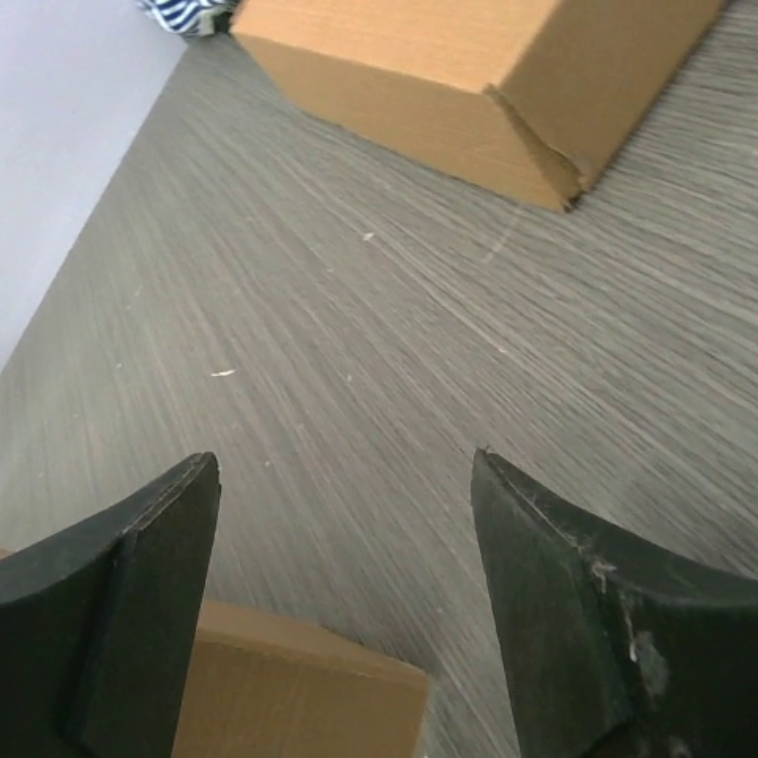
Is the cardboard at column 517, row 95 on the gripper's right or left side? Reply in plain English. Looks like right.
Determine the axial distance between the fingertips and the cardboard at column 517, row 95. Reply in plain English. 10.5cm from the fingertips.
